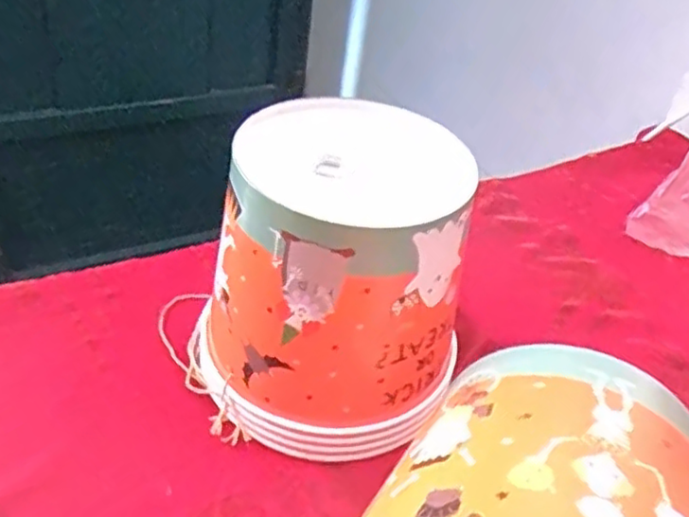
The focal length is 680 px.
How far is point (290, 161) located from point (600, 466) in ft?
0.694

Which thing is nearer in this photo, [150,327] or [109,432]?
[109,432]

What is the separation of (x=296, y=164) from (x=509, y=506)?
0.208 metres

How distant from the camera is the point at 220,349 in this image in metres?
0.396

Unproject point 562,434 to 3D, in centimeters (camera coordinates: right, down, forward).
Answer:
(8.1, 6.6, 25.3)

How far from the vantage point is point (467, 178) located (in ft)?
1.167

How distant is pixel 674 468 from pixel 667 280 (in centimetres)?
35.9

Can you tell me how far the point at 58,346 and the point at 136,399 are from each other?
2.82 inches

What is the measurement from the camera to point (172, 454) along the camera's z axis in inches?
15.28

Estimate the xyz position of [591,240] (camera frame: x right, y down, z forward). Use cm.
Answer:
(22.0, -1.6, 60.6)

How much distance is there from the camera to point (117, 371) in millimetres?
433

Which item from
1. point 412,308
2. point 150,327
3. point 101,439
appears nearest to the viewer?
point 412,308

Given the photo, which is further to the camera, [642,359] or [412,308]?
[642,359]

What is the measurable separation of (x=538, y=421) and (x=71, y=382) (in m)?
0.293

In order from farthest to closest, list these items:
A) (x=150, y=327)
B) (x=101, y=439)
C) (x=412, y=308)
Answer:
(x=150, y=327), (x=101, y=439), (x=412, y=308)

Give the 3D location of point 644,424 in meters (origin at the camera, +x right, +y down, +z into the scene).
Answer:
(0.119, 0.066, 0.270)

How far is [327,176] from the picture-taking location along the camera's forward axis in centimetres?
36.3

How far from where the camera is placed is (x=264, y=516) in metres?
0.366

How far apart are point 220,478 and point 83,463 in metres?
0.076

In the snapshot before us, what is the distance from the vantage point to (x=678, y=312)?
543 millimetres

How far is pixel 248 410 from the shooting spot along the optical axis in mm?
395

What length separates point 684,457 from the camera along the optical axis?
266mm

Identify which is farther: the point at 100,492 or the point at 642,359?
the point at 642,359
